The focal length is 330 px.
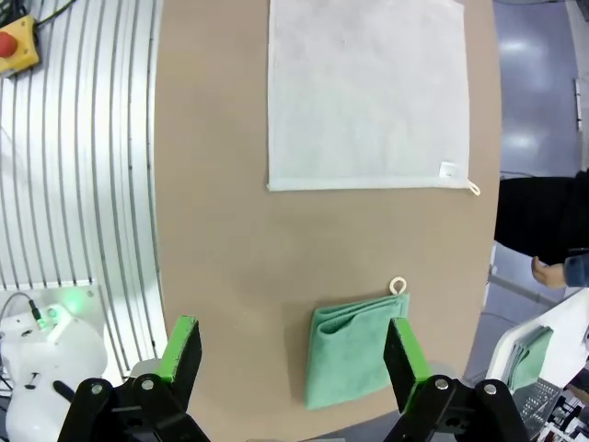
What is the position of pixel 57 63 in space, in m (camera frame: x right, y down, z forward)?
(-0.376, -0.262, 0.381)

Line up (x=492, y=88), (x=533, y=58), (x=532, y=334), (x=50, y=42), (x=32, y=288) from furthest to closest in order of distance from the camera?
1. (x=533, y=58)
2. (x=532, y=334)
3. (x=492, y=88)
4. (x=32, y=288)
5. (x=50, y=42)

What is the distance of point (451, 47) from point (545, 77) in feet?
7.822

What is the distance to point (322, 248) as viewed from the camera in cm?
45.1

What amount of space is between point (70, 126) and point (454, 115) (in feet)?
2.021

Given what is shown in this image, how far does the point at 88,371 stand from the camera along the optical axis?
404 millimetres

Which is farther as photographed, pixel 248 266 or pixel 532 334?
pixel 532 334

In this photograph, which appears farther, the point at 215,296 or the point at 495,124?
the point at 495,124

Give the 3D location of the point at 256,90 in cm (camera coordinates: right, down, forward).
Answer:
(-4.8, -16.7, 37.8)

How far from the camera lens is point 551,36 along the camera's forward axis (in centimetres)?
186.5

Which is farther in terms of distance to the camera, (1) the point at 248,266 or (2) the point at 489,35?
(2) the point at 489,35

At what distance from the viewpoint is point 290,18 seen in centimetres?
37.0

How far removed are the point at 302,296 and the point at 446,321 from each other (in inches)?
12.69

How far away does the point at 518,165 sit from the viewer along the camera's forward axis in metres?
1.885

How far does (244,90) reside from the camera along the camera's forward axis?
0.373 metres

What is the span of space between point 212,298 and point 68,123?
1.151 ft

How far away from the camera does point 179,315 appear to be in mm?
399

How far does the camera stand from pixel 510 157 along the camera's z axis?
6.019ft

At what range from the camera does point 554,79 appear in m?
1.942

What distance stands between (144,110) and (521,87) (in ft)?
7.789

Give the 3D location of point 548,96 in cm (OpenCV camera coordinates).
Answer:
(198.5, -104.6, 193.2)

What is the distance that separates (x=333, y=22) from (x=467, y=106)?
277mm

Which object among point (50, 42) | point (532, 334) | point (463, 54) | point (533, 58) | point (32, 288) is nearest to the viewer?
point (50, 42)
